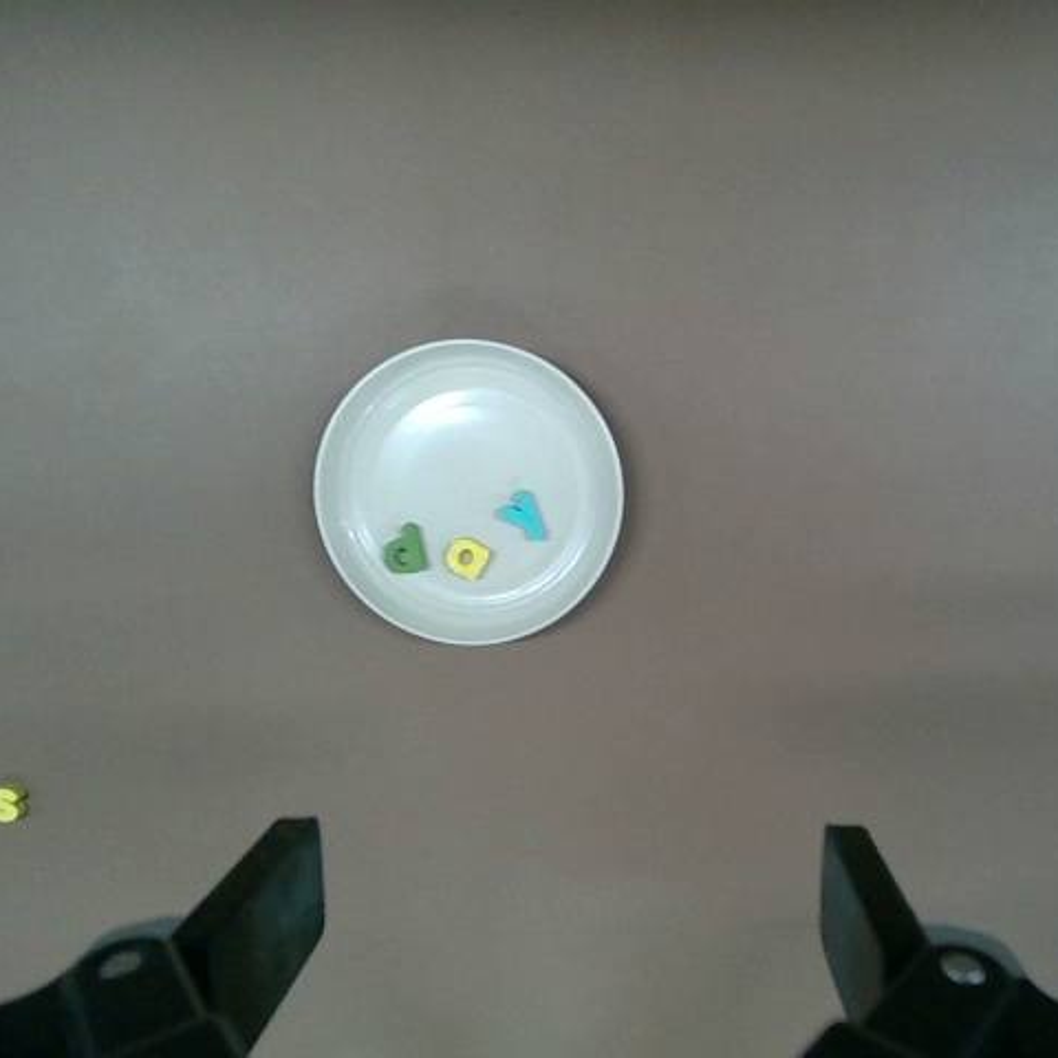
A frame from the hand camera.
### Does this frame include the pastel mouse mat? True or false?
False

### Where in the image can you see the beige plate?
(466, 417)

